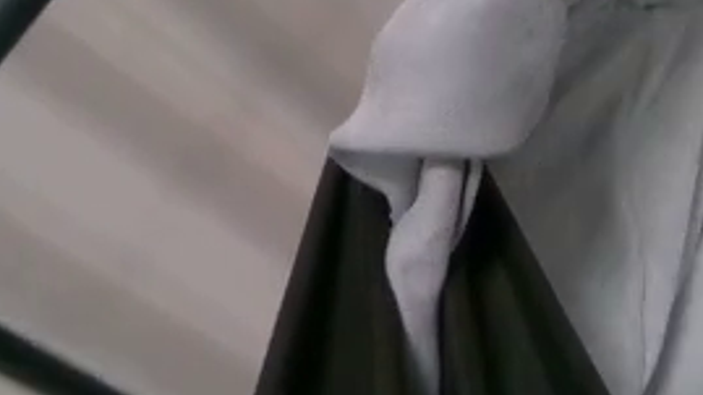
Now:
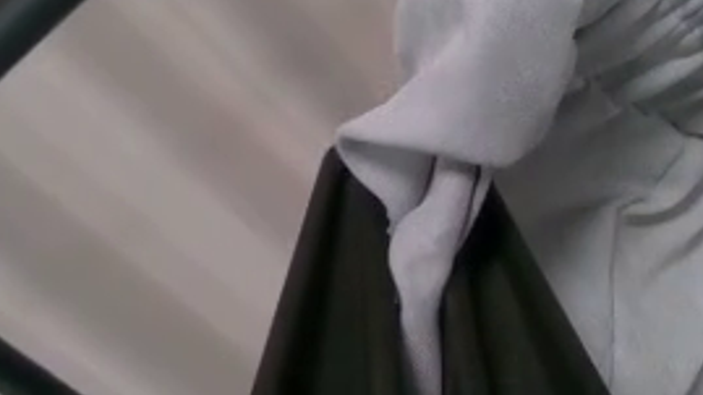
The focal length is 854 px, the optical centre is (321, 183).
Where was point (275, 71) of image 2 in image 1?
[253, 80]
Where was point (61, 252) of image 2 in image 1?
[65, 289]
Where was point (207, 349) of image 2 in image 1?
[224, 367]
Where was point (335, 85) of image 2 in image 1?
[316, 84]
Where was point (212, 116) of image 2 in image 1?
[197, 133]
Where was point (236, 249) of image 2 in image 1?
[238, 263]
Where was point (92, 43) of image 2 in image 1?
[69, 75]
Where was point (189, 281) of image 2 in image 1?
[196, 301]
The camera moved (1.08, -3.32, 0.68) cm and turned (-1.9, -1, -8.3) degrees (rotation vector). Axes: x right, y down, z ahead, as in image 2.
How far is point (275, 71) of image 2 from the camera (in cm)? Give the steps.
Match in image 1: (253, 80)
Lens distortion: small
Without the rotation = (253, 80) rotated by (1.9, 1, 8.3) degrees = (285, 44)
Parallax in y = 44 - 71 = -27 px
Pixels from centre = 44 - 183 = -139 px
Depth = (focal length * move down - pixels from centre * move ahead) / parallax = (854 * (-3.32) - (-139) * 0.68) / (-27) = (-2835.28 - (-94.52)) / (-27) = -2740.76 / (-27) = 101.5 cm
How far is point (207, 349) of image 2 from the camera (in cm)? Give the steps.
Match in image 1: (224, 367)
Lens distortion: small
Without the rotation = (224, 367) rotated by (1.9, 1, 8.3) degrees = (216, 323)
Parallax in y = 323 - 349 = -26 px
Pixels from centre = 323 - 183 = 140 px
Depth = (focal length * move down - pixels from centre * move ahead) / parallax = (854 * (-3.32) - 140 * 0.68) / (-26) = (-2835.28 - 95.2) / (-26) = -2930.48 / (-26) = 112.7 cm
